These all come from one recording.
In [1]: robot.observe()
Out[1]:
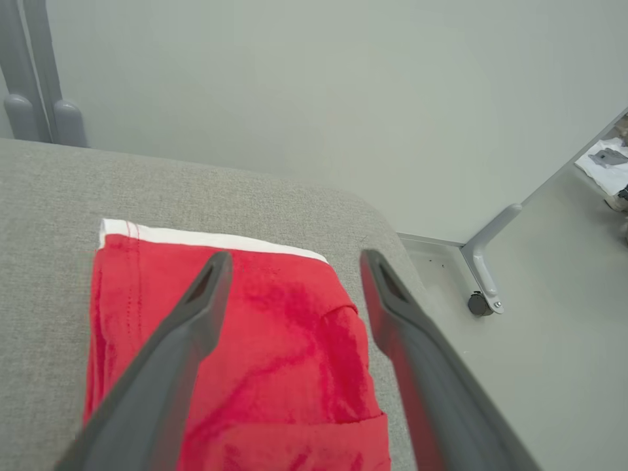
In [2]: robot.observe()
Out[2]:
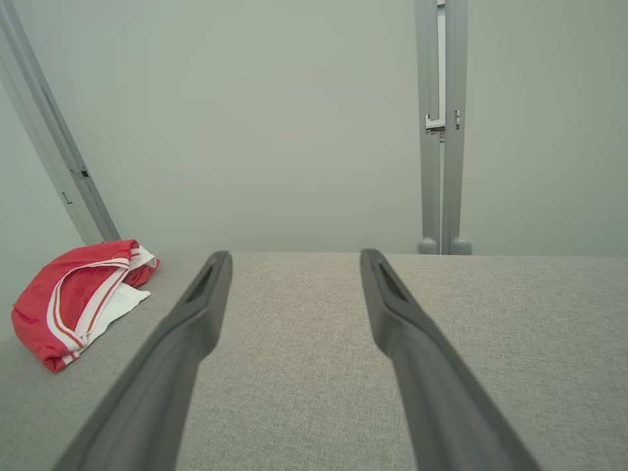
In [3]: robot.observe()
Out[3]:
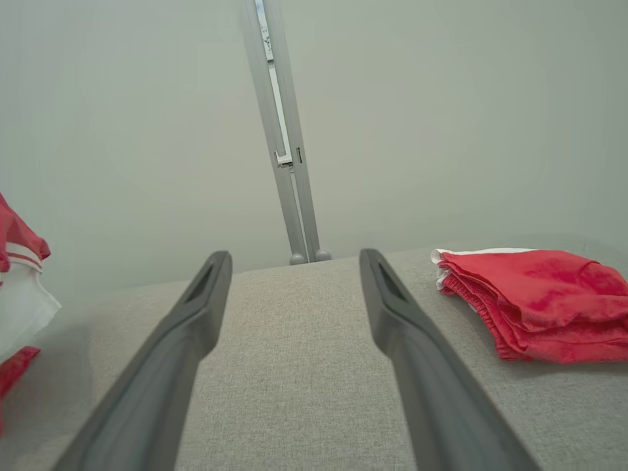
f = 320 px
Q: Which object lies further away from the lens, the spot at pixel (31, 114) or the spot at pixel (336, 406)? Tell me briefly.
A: The spot at pixel (31, 114).
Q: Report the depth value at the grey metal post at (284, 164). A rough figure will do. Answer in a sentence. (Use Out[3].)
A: Its depth is about 732 millimetres.
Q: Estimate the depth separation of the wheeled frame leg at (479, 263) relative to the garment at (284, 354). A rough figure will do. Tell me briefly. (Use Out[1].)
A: 718 millimetres more distance.
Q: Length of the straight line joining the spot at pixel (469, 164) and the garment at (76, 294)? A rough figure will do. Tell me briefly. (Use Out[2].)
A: roughly 699 millimetres
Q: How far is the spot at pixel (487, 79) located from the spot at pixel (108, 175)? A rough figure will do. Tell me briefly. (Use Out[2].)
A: Just about 987 millimetres.
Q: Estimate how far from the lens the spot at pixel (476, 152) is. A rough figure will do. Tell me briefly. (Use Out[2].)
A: About 626 millimetres from the camera.
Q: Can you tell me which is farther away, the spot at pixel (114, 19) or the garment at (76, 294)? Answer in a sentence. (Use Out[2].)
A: That's the spot at pixel (114, 19).
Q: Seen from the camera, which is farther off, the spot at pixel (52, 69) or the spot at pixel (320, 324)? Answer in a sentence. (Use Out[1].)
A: The more distant is the spot at pixel (52, 69).
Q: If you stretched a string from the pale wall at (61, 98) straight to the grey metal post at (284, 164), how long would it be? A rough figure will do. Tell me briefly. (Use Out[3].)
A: approx 519 millimetres
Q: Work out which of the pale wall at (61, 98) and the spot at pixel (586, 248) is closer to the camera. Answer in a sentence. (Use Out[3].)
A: The closer one is the spot at pixel (586, 248).
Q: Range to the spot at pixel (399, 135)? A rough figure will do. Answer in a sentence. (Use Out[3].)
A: It's roughly 701 millimetres from the lens.
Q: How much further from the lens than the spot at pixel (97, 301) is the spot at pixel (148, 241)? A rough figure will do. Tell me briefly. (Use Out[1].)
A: About 41 millimetres further away.
